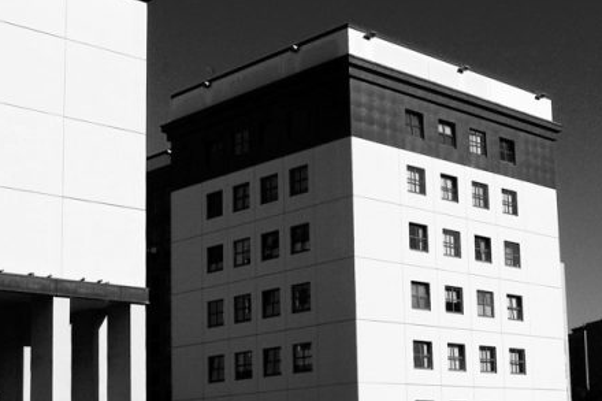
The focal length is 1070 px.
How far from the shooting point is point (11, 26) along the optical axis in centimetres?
3595

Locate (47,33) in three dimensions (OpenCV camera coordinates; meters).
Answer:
(-8.20, -5.40, 36.75)

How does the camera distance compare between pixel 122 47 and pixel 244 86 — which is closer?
pixel 122 47

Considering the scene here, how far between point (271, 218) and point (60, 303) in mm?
19882

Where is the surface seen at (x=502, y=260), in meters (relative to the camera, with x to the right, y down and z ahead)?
(10.66, 3.16, 56.05)

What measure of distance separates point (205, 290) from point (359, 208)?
11371mm

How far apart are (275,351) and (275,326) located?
1.20 metres

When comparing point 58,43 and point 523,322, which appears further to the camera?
point 523,322

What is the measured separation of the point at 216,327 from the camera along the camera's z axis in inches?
2196

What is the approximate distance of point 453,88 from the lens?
55.4 m

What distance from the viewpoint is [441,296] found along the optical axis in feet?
172

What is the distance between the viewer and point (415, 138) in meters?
52.9

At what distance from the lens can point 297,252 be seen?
51847 mm

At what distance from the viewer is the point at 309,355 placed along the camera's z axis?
166 feet

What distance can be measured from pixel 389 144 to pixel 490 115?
26.8 ft

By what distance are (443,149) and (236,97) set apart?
433 inches

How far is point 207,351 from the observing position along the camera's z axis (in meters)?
56.1

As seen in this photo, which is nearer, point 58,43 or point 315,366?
point 58,43

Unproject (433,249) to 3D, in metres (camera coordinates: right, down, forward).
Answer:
(6.49, 2.41, 52.47)

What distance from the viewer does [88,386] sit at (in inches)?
1493

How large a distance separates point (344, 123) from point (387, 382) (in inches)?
479
